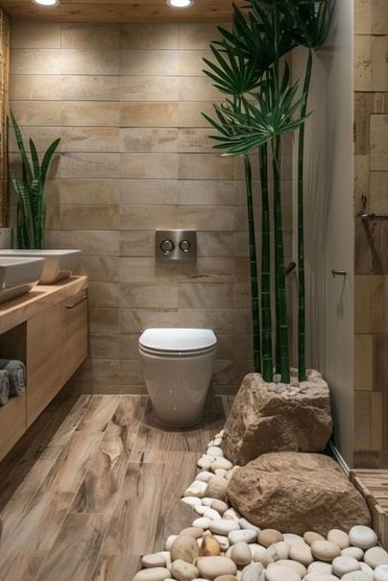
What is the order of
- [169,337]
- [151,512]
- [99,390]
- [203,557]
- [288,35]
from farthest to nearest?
[99,390] > [169,337] > [288,35] > [151,512] > [203,557]

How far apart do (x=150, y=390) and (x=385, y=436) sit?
136 cm

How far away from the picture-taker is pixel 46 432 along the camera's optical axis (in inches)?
131

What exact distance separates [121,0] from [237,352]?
2209 millimetres

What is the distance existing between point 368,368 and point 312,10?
1.59 m

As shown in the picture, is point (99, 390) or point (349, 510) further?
point (99, 390)

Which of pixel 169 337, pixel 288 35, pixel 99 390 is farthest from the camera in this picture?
pixel 99 390

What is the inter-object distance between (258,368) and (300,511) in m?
1.08

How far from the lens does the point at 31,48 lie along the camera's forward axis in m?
4.01

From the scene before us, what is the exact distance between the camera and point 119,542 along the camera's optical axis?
6.72ft

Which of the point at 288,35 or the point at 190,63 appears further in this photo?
the point at 190,63

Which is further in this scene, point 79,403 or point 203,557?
point 79,403

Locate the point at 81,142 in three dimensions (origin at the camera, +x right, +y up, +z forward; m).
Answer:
(-0.71, 0.94, 4.03)

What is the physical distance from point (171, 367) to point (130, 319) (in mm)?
915

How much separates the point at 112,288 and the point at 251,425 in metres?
1.73

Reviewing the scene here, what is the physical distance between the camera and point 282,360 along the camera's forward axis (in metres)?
2.80

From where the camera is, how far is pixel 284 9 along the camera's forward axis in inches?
109

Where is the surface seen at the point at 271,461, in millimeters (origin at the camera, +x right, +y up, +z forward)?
(308, -679, 2431)

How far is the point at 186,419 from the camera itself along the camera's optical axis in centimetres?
339

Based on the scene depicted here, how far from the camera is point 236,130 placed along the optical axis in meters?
2.89

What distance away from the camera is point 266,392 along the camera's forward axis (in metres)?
2.66

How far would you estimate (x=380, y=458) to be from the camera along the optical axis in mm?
2446

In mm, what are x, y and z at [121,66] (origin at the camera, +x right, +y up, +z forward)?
(-458, 1409, 4026)
